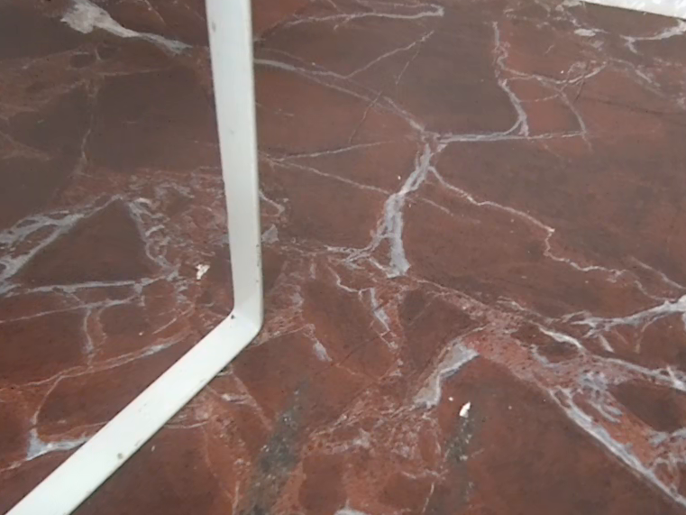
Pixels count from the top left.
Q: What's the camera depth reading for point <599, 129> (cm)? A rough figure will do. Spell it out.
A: thirty centimetres
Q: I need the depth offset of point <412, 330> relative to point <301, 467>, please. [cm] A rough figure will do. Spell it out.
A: three centimetres
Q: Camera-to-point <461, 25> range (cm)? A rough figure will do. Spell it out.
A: thirty-five centimetres
